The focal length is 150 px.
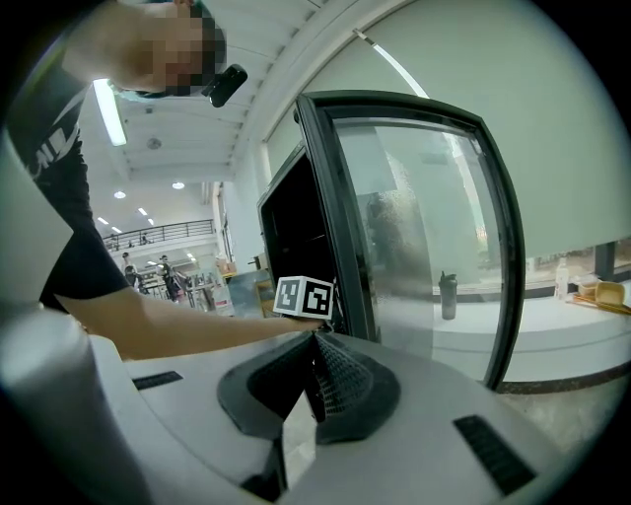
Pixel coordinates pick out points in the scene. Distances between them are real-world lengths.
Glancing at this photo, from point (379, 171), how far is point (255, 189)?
6.427ft

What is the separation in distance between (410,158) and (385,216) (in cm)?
11.3

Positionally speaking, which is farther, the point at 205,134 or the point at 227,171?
the point at 227,171

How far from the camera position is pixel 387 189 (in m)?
0.182

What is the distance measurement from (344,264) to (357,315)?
0.060 metres

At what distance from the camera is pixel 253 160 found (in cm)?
172.7

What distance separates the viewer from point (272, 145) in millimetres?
1707

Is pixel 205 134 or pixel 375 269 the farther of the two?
pixel 205 134

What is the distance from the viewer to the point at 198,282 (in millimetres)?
2323

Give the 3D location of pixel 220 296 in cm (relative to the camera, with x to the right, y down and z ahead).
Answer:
(-152.3, 65.2, 207.6)

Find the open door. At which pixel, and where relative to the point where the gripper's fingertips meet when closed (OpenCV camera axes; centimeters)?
(424, 227), offset (17.7, -9.7, 9.5)

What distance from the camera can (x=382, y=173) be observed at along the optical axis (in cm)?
17.8

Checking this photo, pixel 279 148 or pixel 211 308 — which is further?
pixel 211 308

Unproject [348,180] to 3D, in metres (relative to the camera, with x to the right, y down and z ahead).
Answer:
(0.038, -0.088, 0.161)

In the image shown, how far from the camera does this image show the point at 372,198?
17.8cm

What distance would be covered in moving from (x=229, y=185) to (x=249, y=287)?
261.0 centimetres

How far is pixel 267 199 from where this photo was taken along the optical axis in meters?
0.408

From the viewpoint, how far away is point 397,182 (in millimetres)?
185
